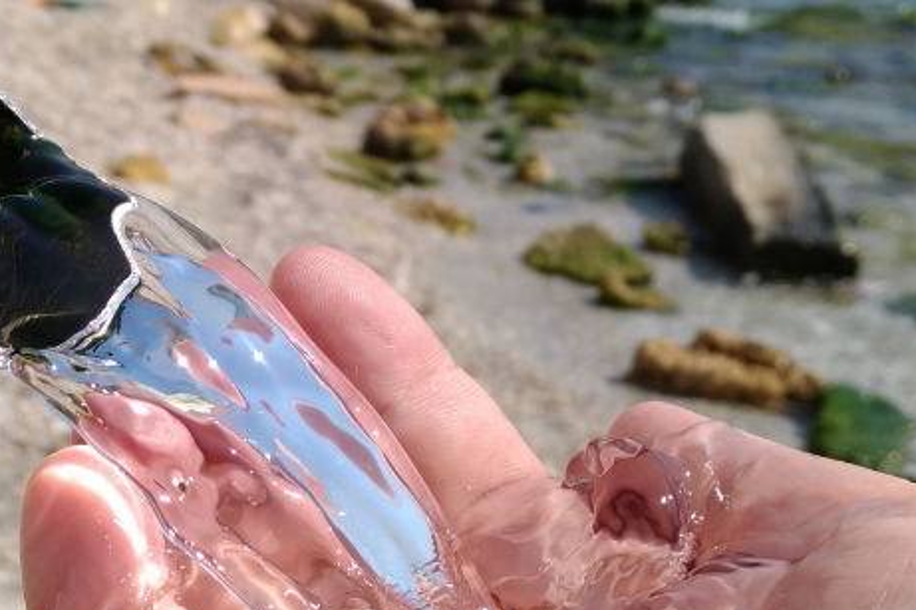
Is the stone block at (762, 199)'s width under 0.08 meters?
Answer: no
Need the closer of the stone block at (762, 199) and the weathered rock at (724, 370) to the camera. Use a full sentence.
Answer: Of the stone block at (762, 199) and the weathered rock at (724, 370), the camera is closer to the weathered rock.
